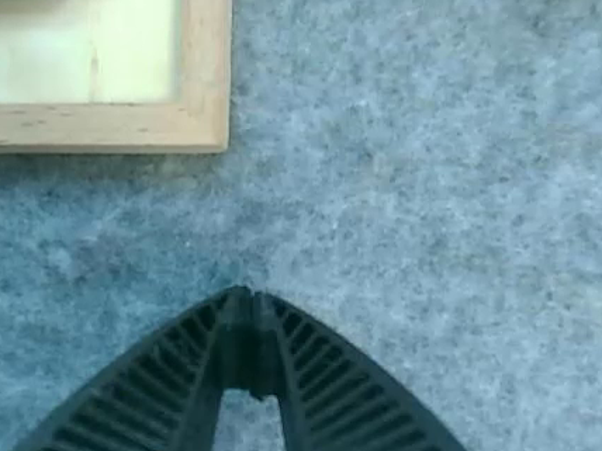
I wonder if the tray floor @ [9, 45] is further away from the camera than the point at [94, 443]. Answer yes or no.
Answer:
yes
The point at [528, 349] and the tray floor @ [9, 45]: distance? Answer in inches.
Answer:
about 5.2 inches
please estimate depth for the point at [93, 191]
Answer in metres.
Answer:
about 0.139 metres
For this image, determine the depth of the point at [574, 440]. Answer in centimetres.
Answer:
about 13.3 centimetres
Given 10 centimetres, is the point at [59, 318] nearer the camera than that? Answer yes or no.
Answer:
no
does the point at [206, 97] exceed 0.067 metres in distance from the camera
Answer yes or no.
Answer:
yes
